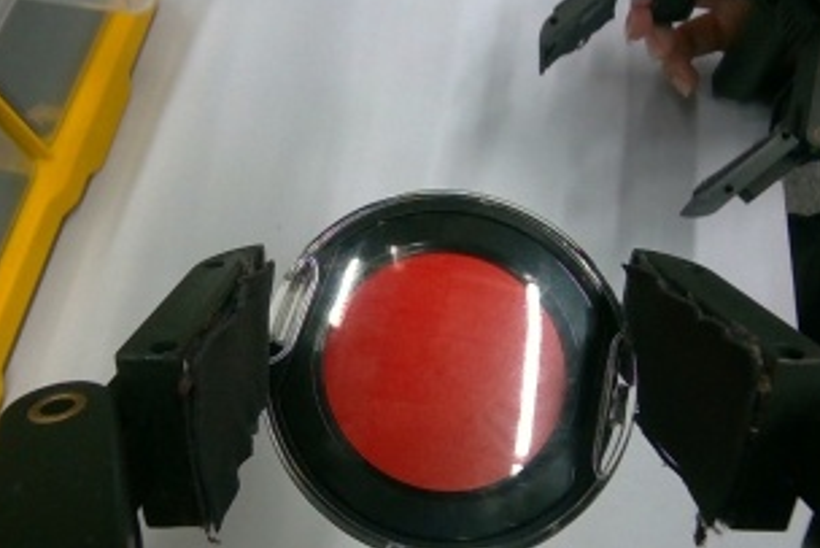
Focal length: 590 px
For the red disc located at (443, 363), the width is 0.034m.
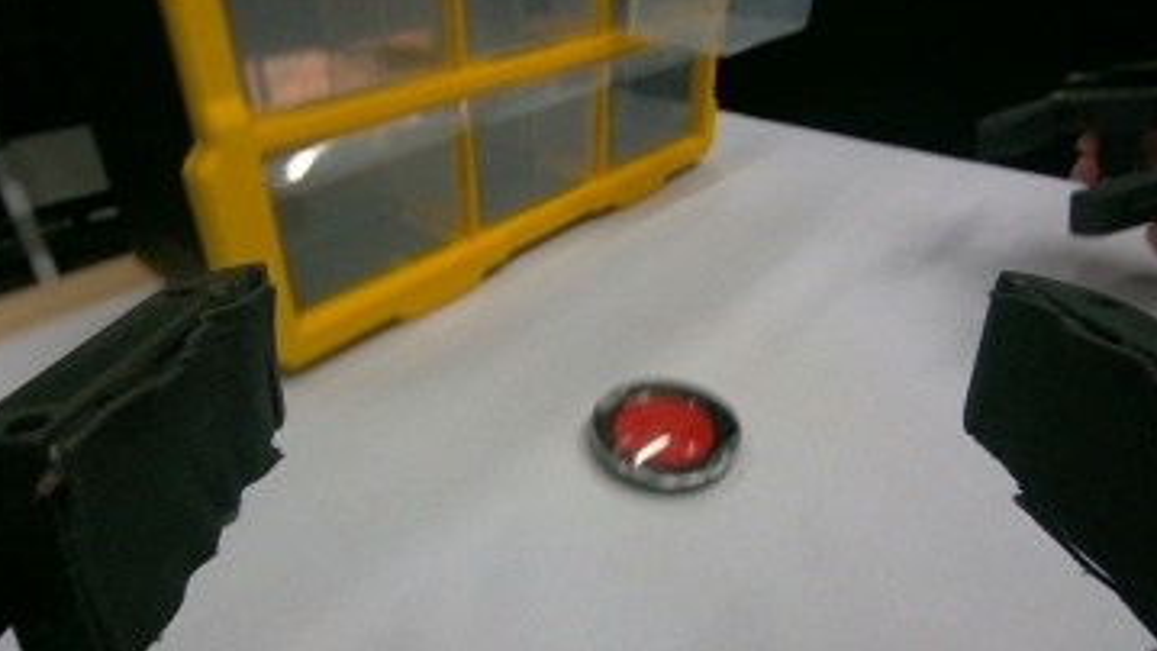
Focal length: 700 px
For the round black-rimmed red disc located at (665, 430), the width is 0.060m.
